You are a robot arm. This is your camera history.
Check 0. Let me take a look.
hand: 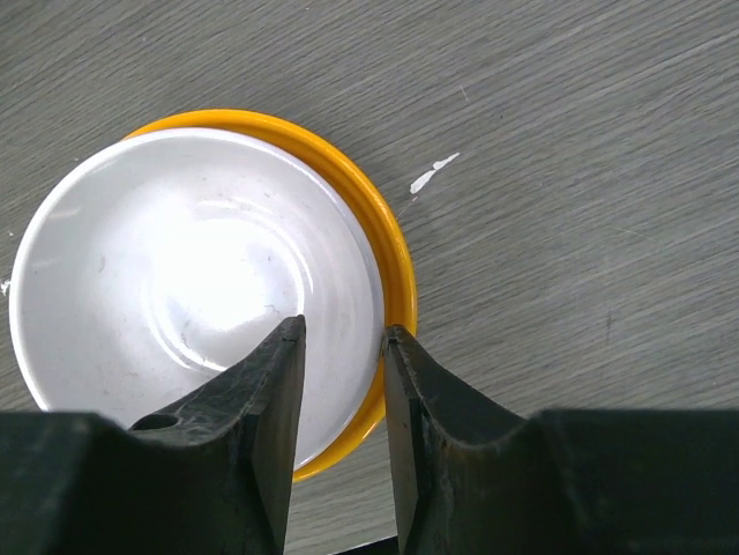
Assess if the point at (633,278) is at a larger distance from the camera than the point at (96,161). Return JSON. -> {"value": true}
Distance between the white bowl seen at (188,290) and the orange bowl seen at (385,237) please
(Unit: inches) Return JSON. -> {"value_in": 2.9}
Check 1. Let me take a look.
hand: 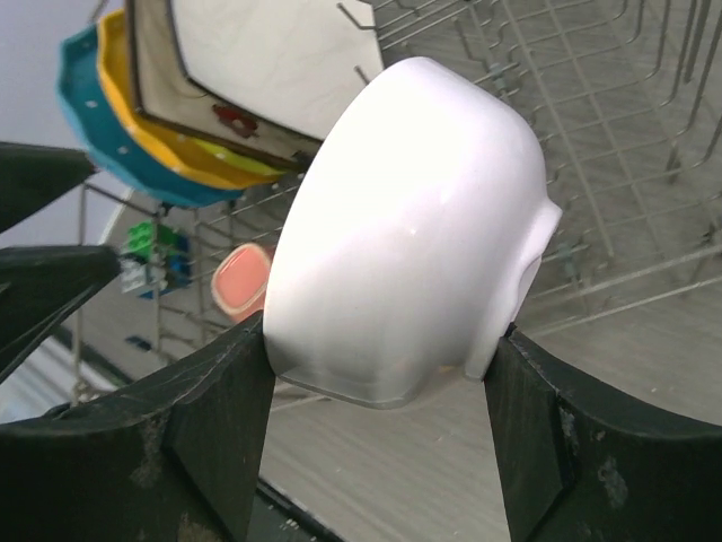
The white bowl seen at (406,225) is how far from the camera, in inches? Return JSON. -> {"value_in": 4.3}
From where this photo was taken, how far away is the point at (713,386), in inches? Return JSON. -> {"value_in": 13.3}
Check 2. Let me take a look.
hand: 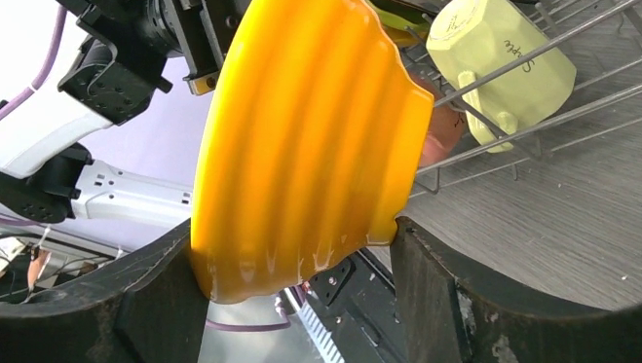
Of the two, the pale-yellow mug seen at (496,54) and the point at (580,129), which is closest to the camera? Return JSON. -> {"value": "pale-yellow mug seen at (496,54)"}
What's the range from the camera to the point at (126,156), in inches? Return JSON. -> {"value_in": 30.7}
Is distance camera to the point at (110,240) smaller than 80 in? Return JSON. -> {"value": true}
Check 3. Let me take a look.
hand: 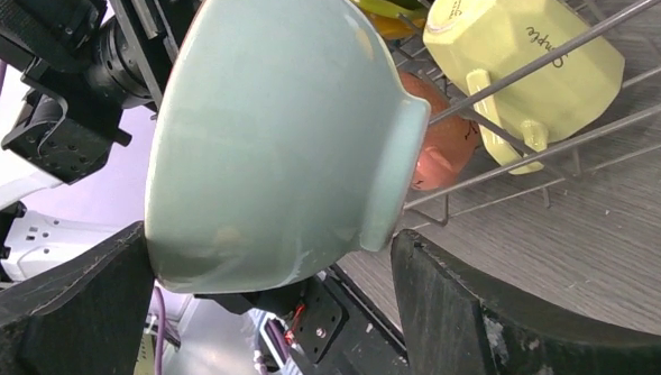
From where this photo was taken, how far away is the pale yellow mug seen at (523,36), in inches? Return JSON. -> {"value_in": 11.4}
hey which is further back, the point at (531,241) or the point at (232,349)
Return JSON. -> {"value": "point at (232,349)"}
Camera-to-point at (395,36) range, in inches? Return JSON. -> {"value_in": 20.2}
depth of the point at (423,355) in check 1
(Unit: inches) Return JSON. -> {"value_in": 4.6}
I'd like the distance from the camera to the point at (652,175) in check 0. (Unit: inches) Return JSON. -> {"value_in": 8.3}
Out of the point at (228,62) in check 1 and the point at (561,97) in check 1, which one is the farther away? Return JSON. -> {"value": "point at (561,97) in check 1"}
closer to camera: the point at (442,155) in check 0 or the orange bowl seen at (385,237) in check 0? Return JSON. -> {"value": "orange bowl seen at (385,237) in check 0"}
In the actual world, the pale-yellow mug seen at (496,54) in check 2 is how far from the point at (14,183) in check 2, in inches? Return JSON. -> {"value_in": 19.2}
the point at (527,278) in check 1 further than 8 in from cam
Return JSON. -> {"value": false}
